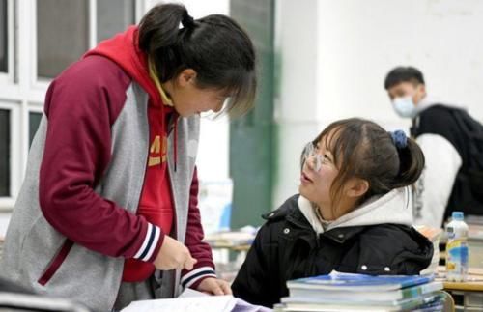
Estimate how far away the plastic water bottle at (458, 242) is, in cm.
315.7
